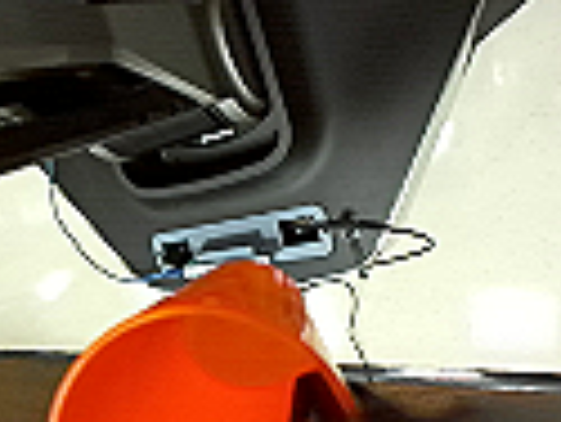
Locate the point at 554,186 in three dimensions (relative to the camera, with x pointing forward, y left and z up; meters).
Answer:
(0.640, -0.420, 0.038)

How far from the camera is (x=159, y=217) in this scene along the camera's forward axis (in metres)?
0.481

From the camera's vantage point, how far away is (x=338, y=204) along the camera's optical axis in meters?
0.397

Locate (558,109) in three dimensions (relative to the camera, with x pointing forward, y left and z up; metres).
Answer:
(0.600, -0.400, 0.146)

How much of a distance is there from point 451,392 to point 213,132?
752 millimetres

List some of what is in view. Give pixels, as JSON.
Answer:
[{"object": "orange bowl", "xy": [208, 361]}]

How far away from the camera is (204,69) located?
305 millimetres

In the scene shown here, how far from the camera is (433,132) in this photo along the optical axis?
37.2 centimetres

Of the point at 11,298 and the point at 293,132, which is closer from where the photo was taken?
the point at 293,132

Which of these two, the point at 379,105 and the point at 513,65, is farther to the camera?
the point at 513,65

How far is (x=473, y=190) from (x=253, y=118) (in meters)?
0.468

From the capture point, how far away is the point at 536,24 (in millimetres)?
570

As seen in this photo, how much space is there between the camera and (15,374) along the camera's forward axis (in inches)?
49.98

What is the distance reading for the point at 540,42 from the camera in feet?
1.890

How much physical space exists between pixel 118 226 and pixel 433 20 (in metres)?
0.413

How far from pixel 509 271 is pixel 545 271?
0.053m

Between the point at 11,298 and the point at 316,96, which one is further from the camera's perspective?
the point at 11,298

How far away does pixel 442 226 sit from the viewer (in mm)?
712
